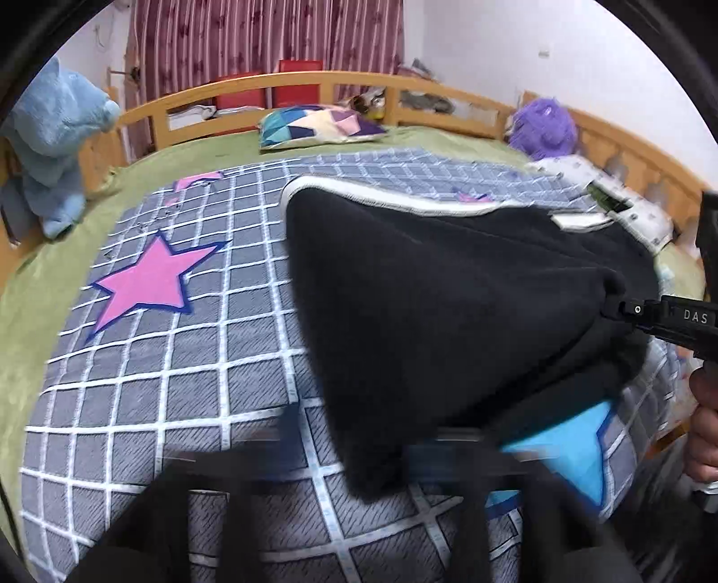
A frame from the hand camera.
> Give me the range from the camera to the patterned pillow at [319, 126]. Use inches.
25.3 in
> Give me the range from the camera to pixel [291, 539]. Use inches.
3.6 in
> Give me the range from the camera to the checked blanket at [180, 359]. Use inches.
6.4 in
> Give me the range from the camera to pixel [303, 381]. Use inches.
6.3 in
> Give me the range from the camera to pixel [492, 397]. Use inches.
5.0 in
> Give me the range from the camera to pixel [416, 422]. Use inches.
4.5 in
